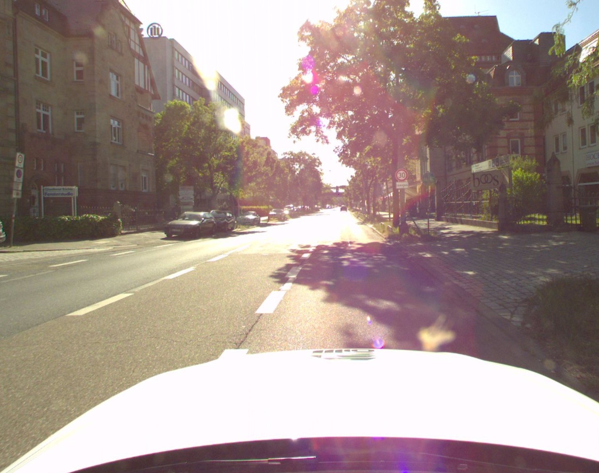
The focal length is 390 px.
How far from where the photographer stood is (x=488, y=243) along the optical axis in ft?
39.9

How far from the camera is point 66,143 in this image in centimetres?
2801

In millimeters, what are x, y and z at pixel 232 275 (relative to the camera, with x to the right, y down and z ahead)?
(-1469, 865, 9183)

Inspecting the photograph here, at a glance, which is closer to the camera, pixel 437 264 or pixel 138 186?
pixel 437 264

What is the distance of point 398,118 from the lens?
16.6m

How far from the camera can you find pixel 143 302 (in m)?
6.90

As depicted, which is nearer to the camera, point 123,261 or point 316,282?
point 316,282

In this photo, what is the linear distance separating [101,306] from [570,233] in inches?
539

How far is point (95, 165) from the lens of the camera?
28090 millimetres

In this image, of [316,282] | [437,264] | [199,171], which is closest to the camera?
[316,282]

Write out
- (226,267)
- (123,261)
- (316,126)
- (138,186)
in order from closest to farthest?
(226,267), (123,261), (316,126), (138,186)

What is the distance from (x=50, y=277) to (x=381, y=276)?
855 cm

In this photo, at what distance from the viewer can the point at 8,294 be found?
855 centimetres

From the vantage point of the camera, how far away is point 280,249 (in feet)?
48.4

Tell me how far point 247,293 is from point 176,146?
41.6 metres

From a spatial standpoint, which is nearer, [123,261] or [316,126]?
[123,261]

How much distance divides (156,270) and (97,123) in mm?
22266

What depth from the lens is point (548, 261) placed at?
8.11 m

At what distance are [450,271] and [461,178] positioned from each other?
35.4 m

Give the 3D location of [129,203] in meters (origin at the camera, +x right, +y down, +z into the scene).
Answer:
(-13.33, -2.75, 32.26)

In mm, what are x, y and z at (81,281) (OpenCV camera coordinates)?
(-4956, 974, 9655)

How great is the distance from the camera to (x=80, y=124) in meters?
33.1

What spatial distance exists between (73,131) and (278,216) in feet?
89.6
